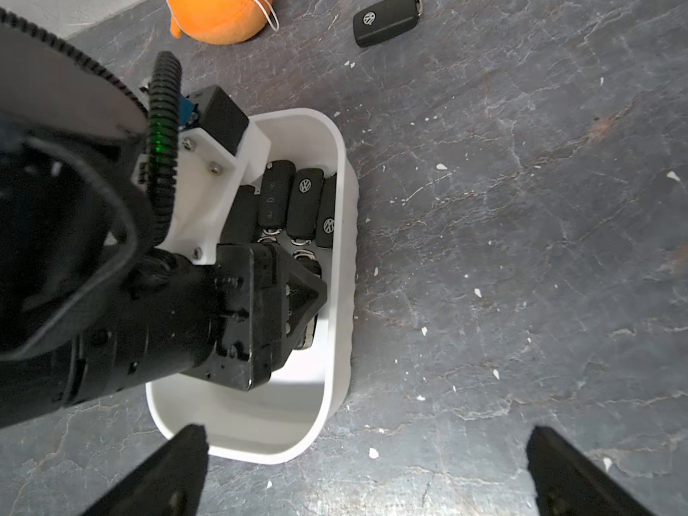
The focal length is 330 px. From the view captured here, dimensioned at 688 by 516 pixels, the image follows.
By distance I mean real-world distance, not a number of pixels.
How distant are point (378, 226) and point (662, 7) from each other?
272 millimetres

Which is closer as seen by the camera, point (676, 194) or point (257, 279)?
point (257, 279)

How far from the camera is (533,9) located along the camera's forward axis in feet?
0.891

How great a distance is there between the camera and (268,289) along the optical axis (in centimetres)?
17.2

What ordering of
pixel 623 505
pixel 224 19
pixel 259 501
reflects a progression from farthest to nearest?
1. pixel 224 19
2. pixel 259 501
3. pixel 623 505

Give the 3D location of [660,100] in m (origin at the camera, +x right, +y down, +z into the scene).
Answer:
(0.233, -0.108, 0.221)

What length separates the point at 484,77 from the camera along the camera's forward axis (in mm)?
279

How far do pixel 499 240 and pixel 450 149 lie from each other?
0.281 ft

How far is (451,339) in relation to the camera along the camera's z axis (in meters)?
0.252

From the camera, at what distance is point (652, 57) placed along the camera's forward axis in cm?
22.8

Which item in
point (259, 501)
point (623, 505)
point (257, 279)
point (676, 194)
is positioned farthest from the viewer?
point (259, 501)

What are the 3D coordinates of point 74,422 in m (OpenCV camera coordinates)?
(-0.298, 0.171, 0.401)

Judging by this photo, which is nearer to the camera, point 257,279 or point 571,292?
point 257,279

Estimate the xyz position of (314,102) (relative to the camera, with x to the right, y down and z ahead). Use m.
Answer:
(-0.030, -0.153, 0.349)

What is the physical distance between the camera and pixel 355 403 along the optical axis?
0.274m

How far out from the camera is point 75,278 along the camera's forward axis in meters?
0.090

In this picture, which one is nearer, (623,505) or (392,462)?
(623,505)

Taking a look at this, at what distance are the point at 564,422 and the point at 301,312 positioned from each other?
0.192 m

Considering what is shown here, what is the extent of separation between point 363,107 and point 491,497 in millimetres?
321

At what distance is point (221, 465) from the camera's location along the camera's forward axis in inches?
12.34

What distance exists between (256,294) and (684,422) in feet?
0.869

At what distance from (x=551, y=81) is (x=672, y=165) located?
10.6 cm

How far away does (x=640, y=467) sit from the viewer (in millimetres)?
193
